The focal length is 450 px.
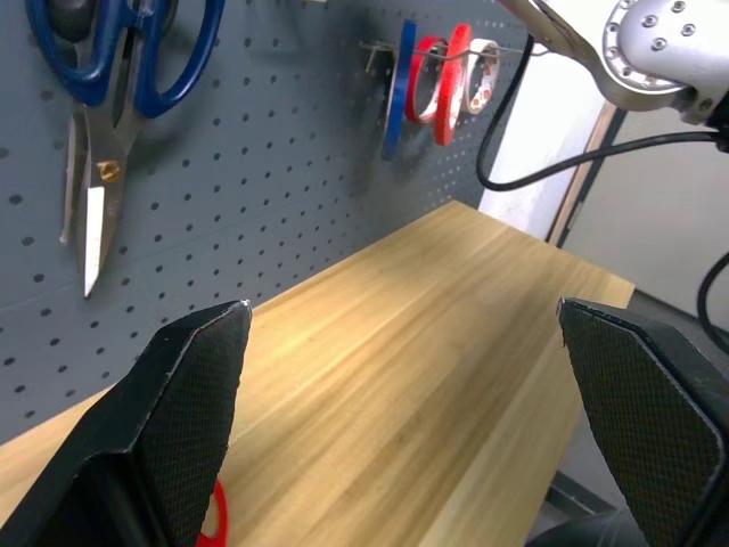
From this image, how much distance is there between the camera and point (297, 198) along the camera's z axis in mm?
394

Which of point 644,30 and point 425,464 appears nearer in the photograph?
point 644,30

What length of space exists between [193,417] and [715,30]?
274mm

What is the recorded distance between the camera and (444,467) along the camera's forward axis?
32.8 centimetres

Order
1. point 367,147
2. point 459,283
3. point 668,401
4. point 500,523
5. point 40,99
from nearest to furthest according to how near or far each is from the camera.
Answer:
point 668,401, point 40,99, point 500,523, point 367,147, point 459,283

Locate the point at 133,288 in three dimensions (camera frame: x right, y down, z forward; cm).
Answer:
(-15.2, 0.4, 30.2)

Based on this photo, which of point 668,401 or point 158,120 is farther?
point 158,120

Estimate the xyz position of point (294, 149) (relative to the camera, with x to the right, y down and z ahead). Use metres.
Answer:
(-0.052, -0.106, 0.358)

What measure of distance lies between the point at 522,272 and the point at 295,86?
379 mm

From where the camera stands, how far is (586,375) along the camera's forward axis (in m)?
0.092

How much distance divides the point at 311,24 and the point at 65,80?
0.592ft

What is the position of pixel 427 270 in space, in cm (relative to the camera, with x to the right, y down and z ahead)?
(8.0, -1.3, 52.7)

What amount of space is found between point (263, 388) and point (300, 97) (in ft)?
0.737

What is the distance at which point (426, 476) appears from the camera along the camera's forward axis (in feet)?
1.051

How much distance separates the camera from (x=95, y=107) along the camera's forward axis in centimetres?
20.0

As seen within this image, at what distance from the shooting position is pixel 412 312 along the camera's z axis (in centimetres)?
45.9

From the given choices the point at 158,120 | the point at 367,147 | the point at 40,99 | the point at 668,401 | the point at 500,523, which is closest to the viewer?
the point at 668,401

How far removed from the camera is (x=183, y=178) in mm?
289

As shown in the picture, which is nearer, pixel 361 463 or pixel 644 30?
pixel 644 30

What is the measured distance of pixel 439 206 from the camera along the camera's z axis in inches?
26.38

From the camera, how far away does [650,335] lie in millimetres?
75

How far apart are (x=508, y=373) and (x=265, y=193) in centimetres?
27.3

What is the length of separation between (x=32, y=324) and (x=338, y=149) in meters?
0.267
